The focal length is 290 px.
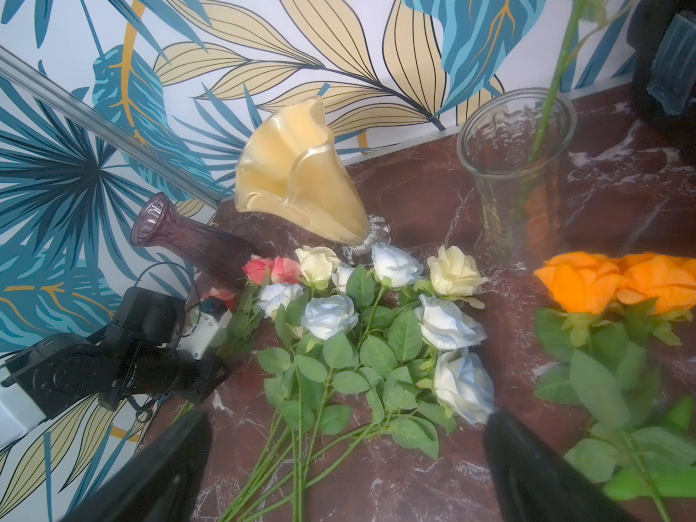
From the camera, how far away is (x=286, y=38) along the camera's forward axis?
0.44m

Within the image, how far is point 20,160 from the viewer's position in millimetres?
550

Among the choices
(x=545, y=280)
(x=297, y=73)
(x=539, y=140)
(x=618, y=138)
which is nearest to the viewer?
(x=539, y=140)

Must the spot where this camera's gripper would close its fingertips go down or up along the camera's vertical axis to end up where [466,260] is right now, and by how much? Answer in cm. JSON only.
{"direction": "up", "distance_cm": 5.0}

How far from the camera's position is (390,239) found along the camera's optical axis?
483 millimetres

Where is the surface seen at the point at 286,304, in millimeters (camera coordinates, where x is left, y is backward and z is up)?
(102, -486, -67)

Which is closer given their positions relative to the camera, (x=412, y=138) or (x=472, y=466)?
(x=472, y=466)

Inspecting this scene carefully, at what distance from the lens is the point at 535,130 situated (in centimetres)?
24.6

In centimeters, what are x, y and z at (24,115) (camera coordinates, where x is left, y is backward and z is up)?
(63.1, -55.8, 26.5)

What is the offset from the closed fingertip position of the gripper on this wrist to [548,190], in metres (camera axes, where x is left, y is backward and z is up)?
(-0.162, -0.142, 0.103)

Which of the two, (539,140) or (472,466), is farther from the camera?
(472,466)

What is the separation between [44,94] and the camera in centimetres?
56.9

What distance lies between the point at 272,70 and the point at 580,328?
0.54m

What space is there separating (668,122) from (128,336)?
0.66 m

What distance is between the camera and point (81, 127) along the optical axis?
633 mm

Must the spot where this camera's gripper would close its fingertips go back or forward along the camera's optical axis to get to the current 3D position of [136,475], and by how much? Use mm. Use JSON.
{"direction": "back", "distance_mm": 29}

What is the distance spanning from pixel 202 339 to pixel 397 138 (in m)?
0.49

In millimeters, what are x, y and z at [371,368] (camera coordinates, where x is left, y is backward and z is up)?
(-32, -406, -138)

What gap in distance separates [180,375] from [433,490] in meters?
0.36

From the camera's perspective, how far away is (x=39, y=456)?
21.81 inches

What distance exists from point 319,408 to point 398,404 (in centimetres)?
13.0

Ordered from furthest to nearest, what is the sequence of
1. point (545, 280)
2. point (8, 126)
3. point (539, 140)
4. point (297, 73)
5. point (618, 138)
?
point (8, 126)
point (297, 73)
point (618, 138)
point (545, 280)
point (539, 140)

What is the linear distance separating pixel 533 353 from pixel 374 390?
19.0 cm

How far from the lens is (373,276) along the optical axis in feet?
1.40

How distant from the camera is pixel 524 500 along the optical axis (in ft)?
0.27

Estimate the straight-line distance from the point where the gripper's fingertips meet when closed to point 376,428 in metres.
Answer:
0.32

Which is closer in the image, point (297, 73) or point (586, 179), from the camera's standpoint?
point (586, 179)
